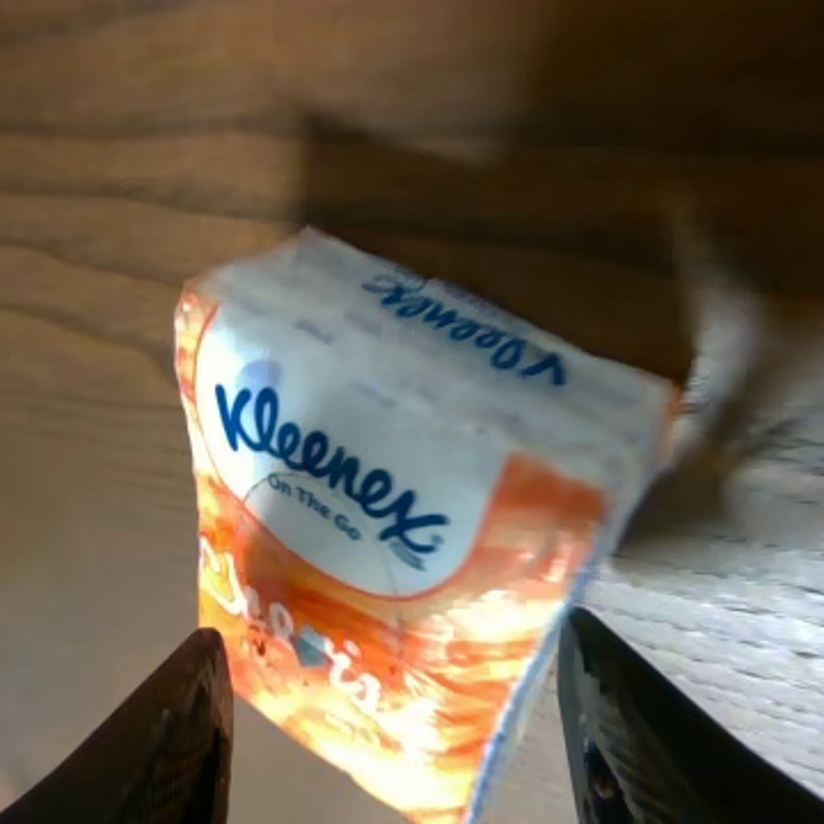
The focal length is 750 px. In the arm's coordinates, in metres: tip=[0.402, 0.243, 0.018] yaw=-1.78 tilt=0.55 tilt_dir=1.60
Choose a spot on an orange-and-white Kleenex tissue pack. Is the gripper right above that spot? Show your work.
Orange-and-white Kleenex tissue pack: pixel (429, 447)
Going straight down, the gripper lands at: (371, 681)
Error right in the image ≈ 0.006 m
Error up in the image ≈ 0.037 m
Image right, in the arm's axes = (cos(yaw), sin(yaw)) = (cos(-1.78), sin(-1.78)) = (-0.208, -0.978)
Image up, in the arm's axes = (-sin(yaw), cos(yaw)) = (0.978, -0.208)
Move = error right × image right + error up × image up = 0.006 × (-0.208, -0.978) + 0.037 × (0.978, -0.208) = (0.035, -0.014) m
Target = tip + move = (0.402, 0.243) + (0.035, -0.014) = (0.437, 0.229) m
Distance to move = √(0.035² + (-0.014)²) = 0.038 m
Lined up (within 0.02 m)? 0.038 ≥ 0.02, so no
